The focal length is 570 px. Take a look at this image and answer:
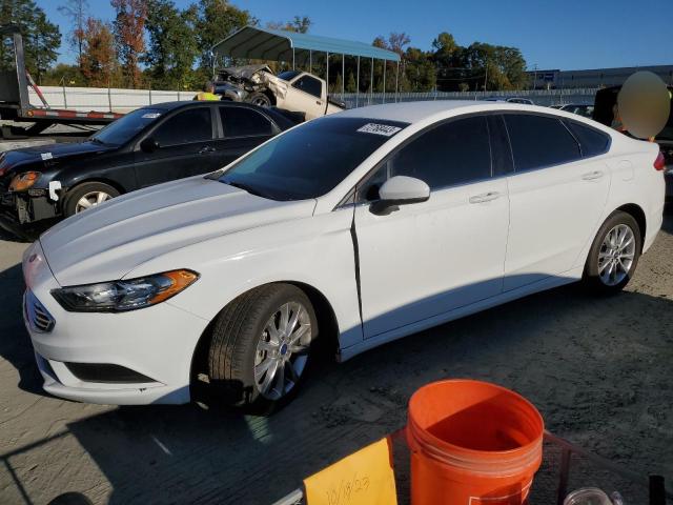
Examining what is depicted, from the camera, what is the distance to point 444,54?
79.8 metres

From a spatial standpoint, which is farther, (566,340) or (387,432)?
(566,340)

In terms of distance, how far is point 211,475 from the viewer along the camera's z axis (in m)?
2.56

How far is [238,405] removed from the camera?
2.80 meters

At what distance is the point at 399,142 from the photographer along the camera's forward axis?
3.33 m

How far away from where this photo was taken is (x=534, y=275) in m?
3.95

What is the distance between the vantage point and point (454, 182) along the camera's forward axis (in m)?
3.50

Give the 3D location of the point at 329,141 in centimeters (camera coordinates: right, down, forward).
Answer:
(-4, -71, 365)

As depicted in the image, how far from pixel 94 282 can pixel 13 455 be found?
3.09 feet

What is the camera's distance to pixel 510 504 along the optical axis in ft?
5.80

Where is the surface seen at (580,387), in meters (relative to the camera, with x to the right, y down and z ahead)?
(1.41, 0.78, 3.29)

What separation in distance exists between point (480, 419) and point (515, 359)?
1.64 meters

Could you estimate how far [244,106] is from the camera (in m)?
7.39

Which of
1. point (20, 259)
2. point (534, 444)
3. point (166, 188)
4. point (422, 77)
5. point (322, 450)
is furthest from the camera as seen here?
point (422, 77)

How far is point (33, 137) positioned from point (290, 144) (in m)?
11.9

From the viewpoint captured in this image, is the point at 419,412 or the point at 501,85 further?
the point at 501,85

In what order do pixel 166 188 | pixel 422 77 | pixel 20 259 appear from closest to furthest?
pixel 166 188, pixel 20 259, pixel 422 77

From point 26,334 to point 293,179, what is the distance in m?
2.24

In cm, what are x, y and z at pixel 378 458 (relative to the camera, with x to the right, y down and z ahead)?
(14, 71, 197)

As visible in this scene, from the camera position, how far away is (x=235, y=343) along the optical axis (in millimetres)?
2688

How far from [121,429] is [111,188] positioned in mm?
4003

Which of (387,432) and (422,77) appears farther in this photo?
(422,77)

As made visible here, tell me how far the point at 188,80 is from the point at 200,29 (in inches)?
493
